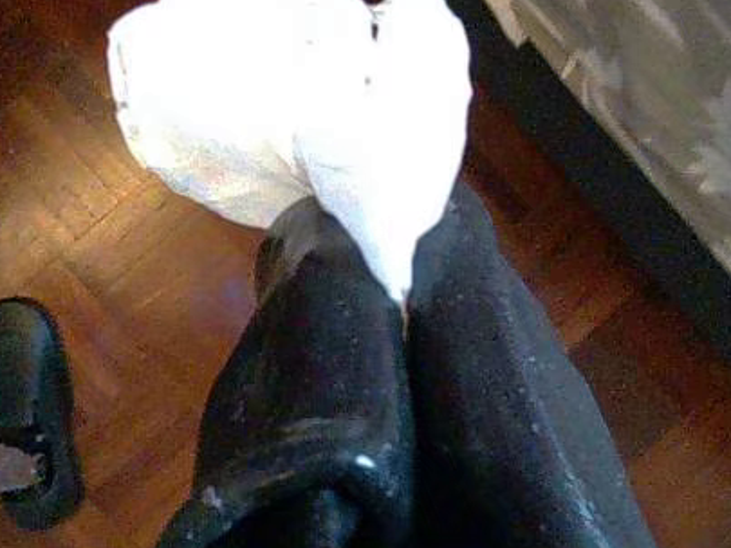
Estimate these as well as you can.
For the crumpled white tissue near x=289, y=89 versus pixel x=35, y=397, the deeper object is pixel x=35, y=397.
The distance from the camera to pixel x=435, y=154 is 7.7 cm.
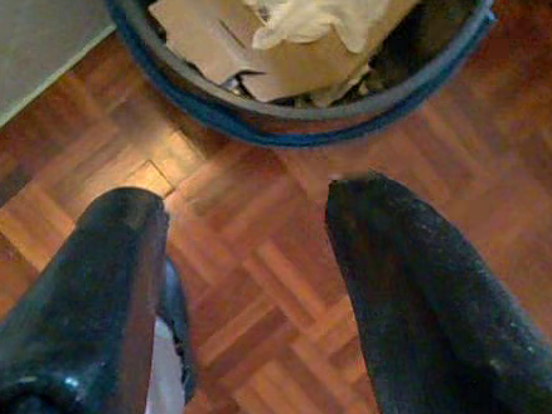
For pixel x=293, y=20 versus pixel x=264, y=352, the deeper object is pixel x=264, y=352.
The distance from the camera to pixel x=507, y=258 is 66.9 cm.
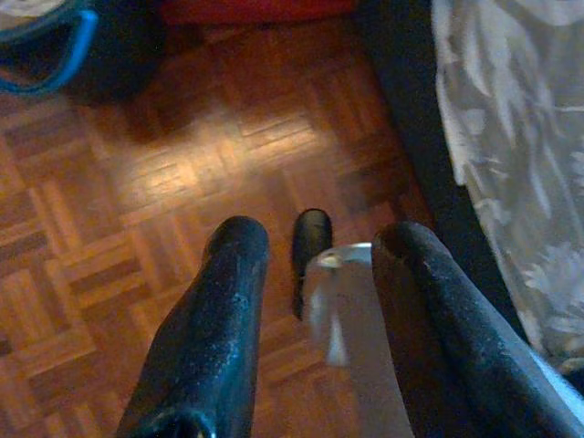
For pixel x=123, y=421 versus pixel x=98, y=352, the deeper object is pixel x=98, y=352.
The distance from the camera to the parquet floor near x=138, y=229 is 62.3 cm.
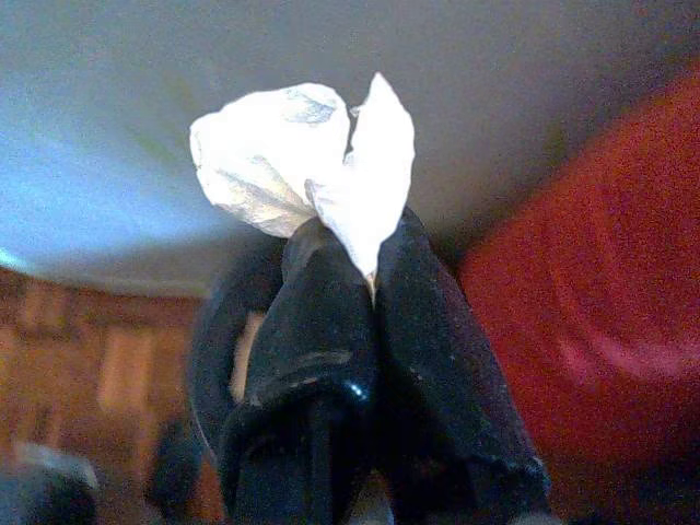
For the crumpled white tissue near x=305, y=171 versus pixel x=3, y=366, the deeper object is pixel x=3, y=366.
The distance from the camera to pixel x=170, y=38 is 21.1 cm.
